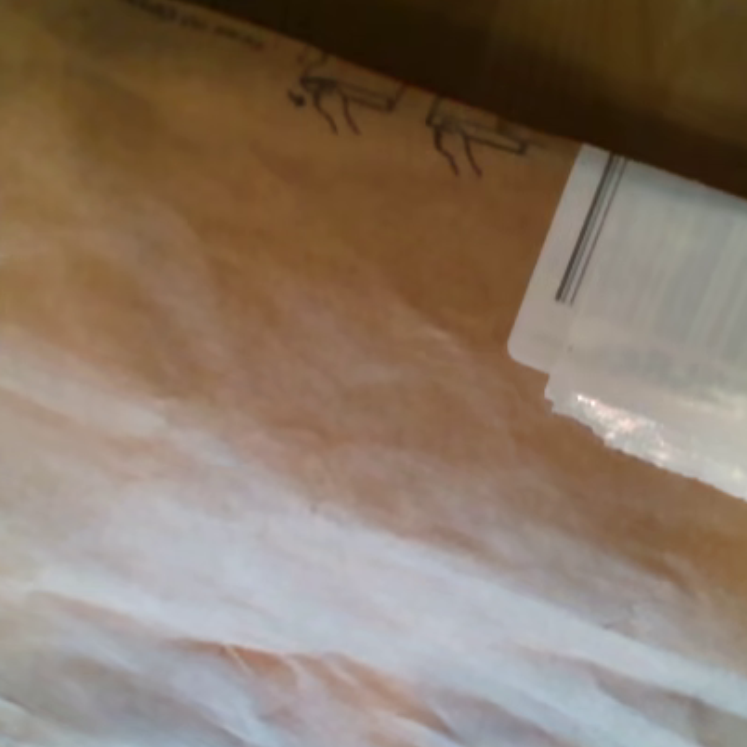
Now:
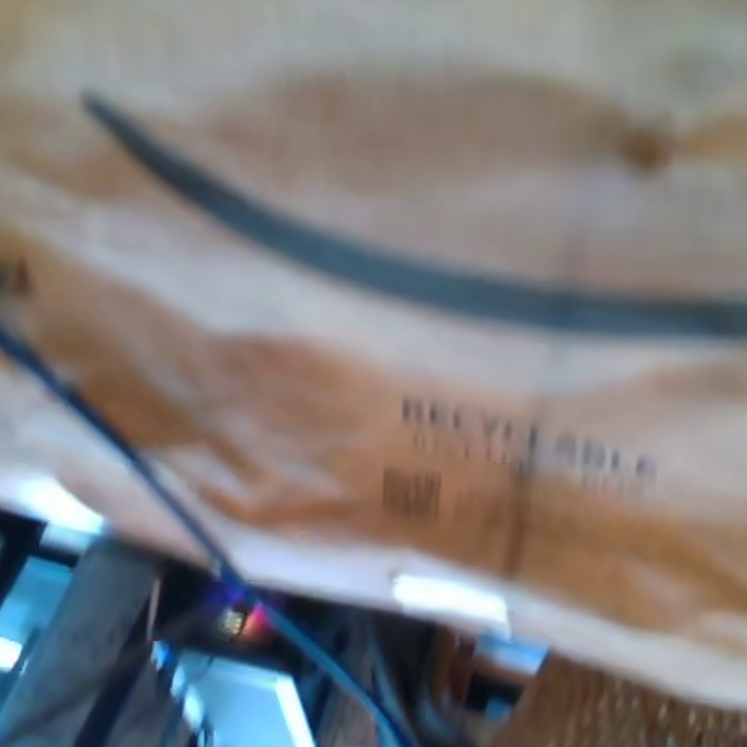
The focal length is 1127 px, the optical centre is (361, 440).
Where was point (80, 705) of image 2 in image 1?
out of view
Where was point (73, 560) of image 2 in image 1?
out of view
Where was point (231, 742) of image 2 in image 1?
out of view
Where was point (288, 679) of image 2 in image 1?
out of view
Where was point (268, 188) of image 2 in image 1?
out of view
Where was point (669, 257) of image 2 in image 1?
out of view
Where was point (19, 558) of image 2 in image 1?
out of view
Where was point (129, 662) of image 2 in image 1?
out of view
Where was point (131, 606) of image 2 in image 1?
out of view
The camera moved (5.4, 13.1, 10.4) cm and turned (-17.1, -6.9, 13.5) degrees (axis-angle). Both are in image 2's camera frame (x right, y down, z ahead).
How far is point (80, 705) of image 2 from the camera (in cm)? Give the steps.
Match in image 1: out of view, so can't triangulate
Depth ≈ 193.9 cm
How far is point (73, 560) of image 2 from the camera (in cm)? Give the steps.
Match in image 1: out of view, so can't triangulate
Depth ≈ 212.1 cm
